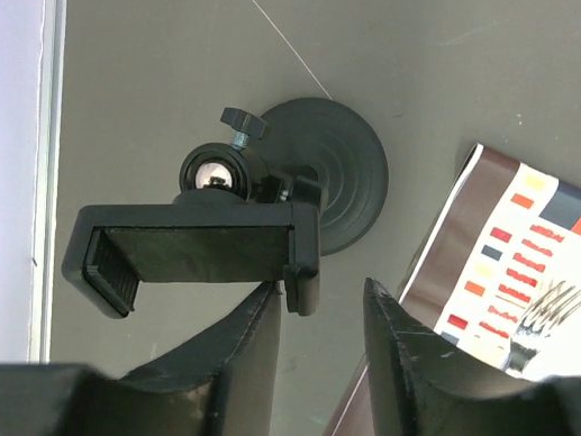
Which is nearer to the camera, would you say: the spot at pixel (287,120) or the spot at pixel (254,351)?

The spot at pixel (254,351).

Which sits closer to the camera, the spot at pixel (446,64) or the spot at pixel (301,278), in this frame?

The spot at pixel (301,278).

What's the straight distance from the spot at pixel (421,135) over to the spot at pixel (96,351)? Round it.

31 cm.

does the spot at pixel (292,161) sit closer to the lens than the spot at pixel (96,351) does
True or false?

True.

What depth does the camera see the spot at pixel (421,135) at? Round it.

31 cm.

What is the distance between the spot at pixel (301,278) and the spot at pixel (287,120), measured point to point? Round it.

21 cm.

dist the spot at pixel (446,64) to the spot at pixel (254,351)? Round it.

27 cm.

